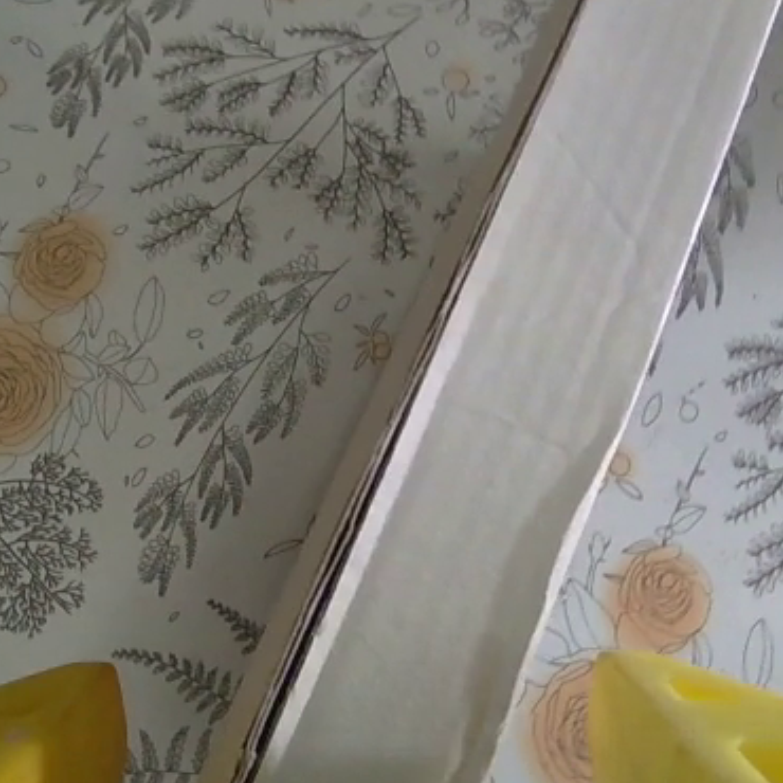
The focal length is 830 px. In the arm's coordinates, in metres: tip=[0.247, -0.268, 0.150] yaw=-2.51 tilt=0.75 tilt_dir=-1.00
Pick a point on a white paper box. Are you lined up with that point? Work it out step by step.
White paper box: pixel (504, 523)
Going straight down, the gripper lands at: (357, 698)
Offset right in the image ≈ 0.017 m
Offset up in the image ≈ 0.020 m
Image right, in the arm's axes = (cos(yaw), sin(yaw)) = (cos(-2.51), sin(-2.51)) = (-0.807, -0.590)
Image up, in the arm's axes = (-sin(yaw), cos(yaw)) = (0.590, -0.807)
Move = offset right × image right + offset up × image up = 0.017 × (-0.807, -0.590) + 0.020 × (0.590, -0.807) = (-0.002, -0.026) m
New position = tip + move = (0.247, -0.268) + (-0.002, -0.026) = (0.245, -0.294) m
Distance to move = √((-0.002)² + (-0.026)²) = 0.026 m
Lined up (within 0.02 m)? 0.026 ≥ 0.02, so no
